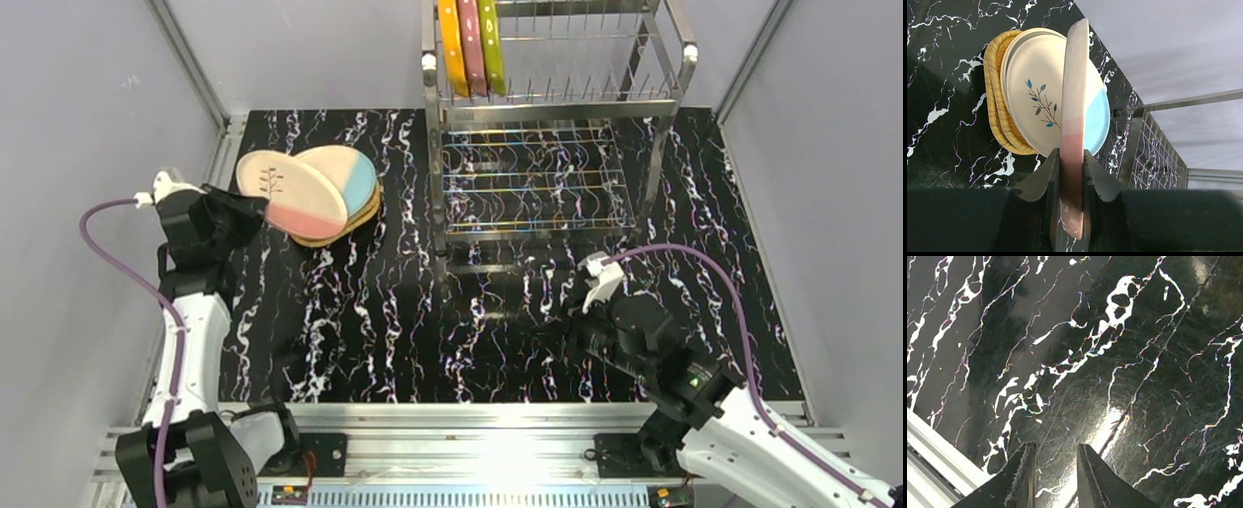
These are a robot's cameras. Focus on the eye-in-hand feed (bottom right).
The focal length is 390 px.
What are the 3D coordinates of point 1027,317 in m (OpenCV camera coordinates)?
(-0.042, -0.057, 0.348)

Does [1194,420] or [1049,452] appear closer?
[1194,420]

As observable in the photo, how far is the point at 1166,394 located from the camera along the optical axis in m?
0.281

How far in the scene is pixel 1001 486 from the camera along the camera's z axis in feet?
0.322

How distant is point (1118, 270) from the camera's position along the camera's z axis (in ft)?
1.059

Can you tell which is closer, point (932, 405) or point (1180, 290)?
point (1180, 290)

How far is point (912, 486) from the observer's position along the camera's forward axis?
35.4cm

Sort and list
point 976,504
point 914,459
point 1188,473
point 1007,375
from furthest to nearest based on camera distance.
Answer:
point 914,459 > point 1007,375 > point 1188,473 > point 976,504

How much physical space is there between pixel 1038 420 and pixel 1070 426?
30 millimetres

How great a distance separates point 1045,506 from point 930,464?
5.00 inches

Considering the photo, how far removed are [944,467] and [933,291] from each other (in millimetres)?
187

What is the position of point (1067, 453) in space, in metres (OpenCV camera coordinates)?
(-0.006, 0.056, 0.299)

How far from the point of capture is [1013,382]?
0.337 metres

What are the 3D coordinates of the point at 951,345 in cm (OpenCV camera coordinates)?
(-12.1, -3.6, 37.8)

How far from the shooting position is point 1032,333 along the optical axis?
13.47 inches

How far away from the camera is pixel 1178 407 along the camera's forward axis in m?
0.275

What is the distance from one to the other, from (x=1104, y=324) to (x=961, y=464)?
175 millimetres

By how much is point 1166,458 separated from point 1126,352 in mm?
86

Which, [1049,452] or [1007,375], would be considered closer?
[1049,452]

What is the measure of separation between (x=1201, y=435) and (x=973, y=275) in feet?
0.877

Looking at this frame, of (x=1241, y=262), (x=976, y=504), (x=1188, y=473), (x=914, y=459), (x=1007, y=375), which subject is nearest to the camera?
(x=976, y=504)

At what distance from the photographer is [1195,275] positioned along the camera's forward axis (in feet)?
0.966

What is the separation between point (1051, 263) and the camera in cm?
35.3
